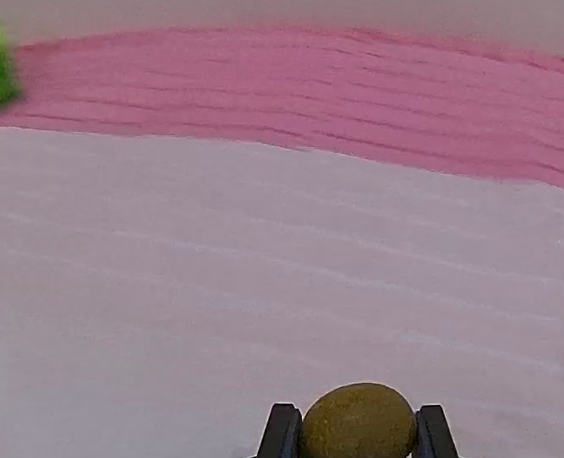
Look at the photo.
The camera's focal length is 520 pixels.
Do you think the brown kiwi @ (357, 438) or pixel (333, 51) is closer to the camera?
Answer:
brown kiwi @ (357, 438)
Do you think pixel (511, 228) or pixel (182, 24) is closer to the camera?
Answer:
pixel (511, 228)
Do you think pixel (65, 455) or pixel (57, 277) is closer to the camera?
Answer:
pixel (65, 455)
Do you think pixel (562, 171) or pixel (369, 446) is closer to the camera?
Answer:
pixel (369, 446)
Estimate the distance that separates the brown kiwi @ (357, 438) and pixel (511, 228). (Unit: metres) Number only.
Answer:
0.137
